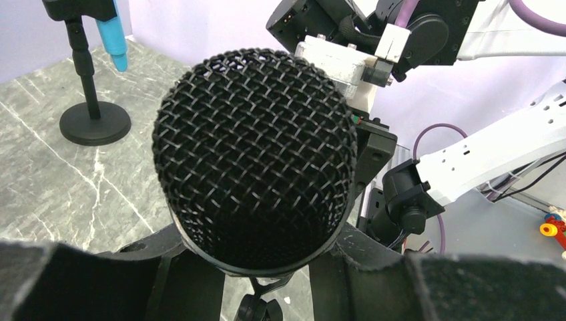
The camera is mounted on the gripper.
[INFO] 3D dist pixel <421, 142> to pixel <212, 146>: 0.724 m
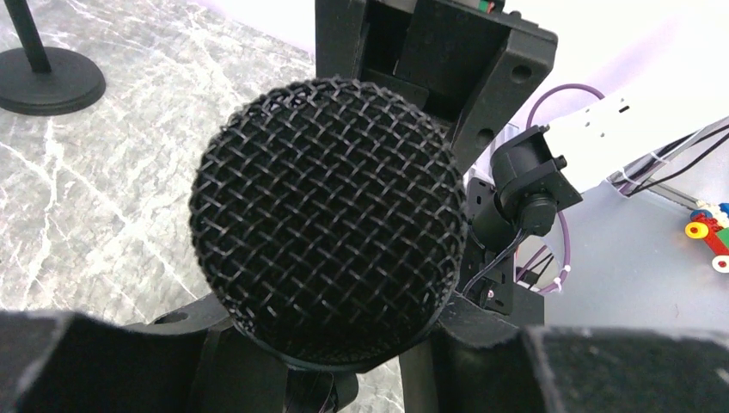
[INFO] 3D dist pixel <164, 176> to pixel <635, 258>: 0.642 m
